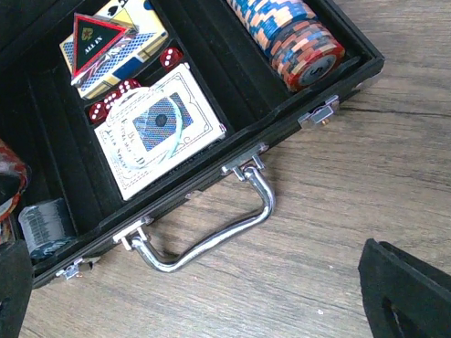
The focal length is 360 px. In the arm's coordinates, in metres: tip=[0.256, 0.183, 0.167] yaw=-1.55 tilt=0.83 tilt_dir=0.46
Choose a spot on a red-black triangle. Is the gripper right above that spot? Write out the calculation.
Red-black triangle: pixel (96, 35)
Going straight down, the gripper lands at: (293, 252)
Offset right in the image: about -0.139 m
Offset up in the image: about 0.168 m
Image right, in the arm's axes = (cos(yaw), sin(yaw)) = (cos(-1.55), sin(-1.55)) = (0.021, -1.000)
Image up, in the arm's axes = (-sin(yaw), cos(yaw)) = (1.000, 0.021)
Move = offset right * image right + offset up * image up = -0.139 * (0.021, -1.000) + 0.168 * (1.000, 0.021) = (0.165, 0.143) m
Target = tip + move = (0.256, 0.183) + (0.165, 0.143) = (0.421, 0.326) m
Length of the move = sqrt(0.165^2 + 0.143^2) = 0.218 m
Lined up (within 0.02 m)? 0.218 >= 0.02, so no
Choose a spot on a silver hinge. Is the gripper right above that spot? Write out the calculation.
Silver hinge: pixel (315, 119)
Going straight down, the gripper lands at: (293, 252)
Offset right in the image: about 0.023 m
Offset up in the image: about 0.077 m
Image right, in the arm's axes = (cos(yaw), sin(yaw)) = (cos(-1.55), sin(-1.55)) = (0.021, -1.000)
Image up, in the arm's axes = (-sin(yaw), cos(yaw)) = (1.000, 0.021)
Move = offset right * image right + offset up * image up = 0.023 * (0.021, -1.000) + 0.077 * (1.000, 0.021) = (0.077, -0.021) m
Target = tip + move = (0.256, 0.183) + (0.077, -0.021) = (0.333, 0.162) m
Length of the move = sqrt(0.077^2 + (-0.021)^2) = 0.080 m
Lined up (within 0.02 m)? 0.080 >= 0.02, so no
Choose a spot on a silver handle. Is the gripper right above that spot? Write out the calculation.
Silver handle: pixel (139, 242)
Going straight down, the gripper lands at: (293, 252)
Offset right in the image: about -0.101 m
Offset up in the image: about 0.005 m
Image right, in the arm's axes = (cos(yaw), sin(yaw)) = (cos(-1.55), sin(-1.55)) = (0.021, -1.000)
Image up, in the arm's axes = (-sin(yaw), cos(yaw)) = (1.000, 0.021)
Move = offset right * image right + offset up * image up = -0.101 * (0.021, -1.000) + 0.005 * (1.000, 0.021) = (0.003, 0.101) m
Target = tip + move = (0.256, 0.183) + (0.003, 0.101) = (0.259, 0.284) m
Length of the move = sqrt(0.003^2 + 0.101^2) = 0.101 m
Lined up (within 0.02 m)? 0.101 >= 0.02, so no
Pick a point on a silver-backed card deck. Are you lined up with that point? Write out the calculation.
Silver-backed card deck: pixel (147, 119)
Going straight down, the gripper lands at: (293, 252)
Offset right in the image: about -0.092 m
Offset up in the image: about 0.091 m
Image right, in the arm's axes = (cos(yaw), sin(yaw)) = (cos(-1.55), sin(-1.55)) = (0.021, -1.000)
Image up, in the arm's axes = (-sin(yaw), cos(yaw)) = (1.000, 0.021)
Move = offset right * image right + offset up * image up = -0.092 * (0.021, -1.000) + 0.091 * (1.000, 0.021) = (0.089, 0.094) m
Target = tip + move = (0.256, 0.183) + (0.089, 0.094) = (0.345, 0.277) m
Length of the move = sqrt(0.089^2 + 0.094^2) = 0.129 m
Lined up (within 0.02 m)? 0.129 >= 0.02, so no
